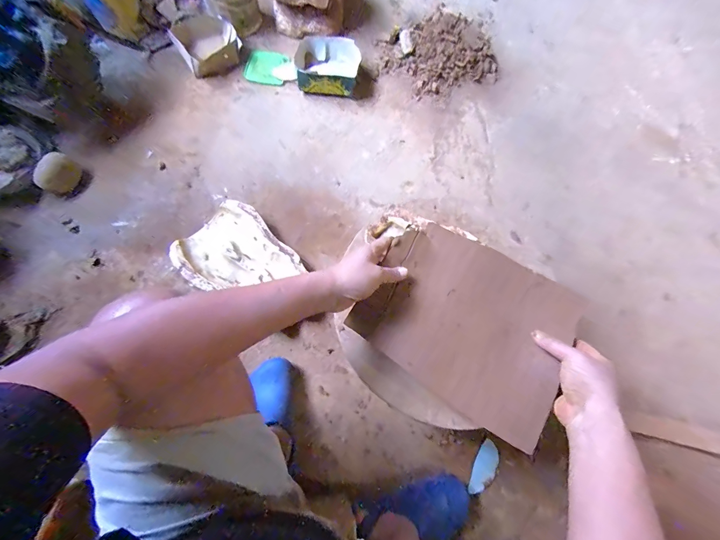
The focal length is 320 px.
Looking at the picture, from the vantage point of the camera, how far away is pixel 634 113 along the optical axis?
3.554 ft

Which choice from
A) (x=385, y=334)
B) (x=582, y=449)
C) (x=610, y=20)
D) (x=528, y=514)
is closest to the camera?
(x=582, y=449)

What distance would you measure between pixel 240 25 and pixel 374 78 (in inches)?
19.70

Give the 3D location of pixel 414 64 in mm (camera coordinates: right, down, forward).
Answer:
(184, -699, 1080)

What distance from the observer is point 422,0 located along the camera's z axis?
1227 mm

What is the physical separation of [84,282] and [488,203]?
1.09 m

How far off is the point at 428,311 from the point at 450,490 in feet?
1.58

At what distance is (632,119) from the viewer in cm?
108.9

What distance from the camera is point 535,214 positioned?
881 mm

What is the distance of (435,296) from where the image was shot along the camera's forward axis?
1.605 feet

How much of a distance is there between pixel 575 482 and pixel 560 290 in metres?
0.26

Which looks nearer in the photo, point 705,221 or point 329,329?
point 329,329

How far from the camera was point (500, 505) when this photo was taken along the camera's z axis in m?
0.69

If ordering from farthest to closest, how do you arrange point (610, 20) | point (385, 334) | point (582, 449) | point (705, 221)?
point (610, 20) > point (705, 221) > point (385, 334) > point (582, 449)

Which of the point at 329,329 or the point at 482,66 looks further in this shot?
the point at 482,66

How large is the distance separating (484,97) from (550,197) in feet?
1.45

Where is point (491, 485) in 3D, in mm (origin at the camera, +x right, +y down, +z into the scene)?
(297, 489, 719)

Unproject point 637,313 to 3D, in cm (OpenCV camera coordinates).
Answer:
(74.6, 11.8, 85.1)

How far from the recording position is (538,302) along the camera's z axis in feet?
1.59

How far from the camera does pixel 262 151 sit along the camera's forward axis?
105.5cm

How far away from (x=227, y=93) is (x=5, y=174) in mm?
604

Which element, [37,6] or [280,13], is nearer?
[37,6]

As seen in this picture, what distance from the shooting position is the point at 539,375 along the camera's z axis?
44.2cm
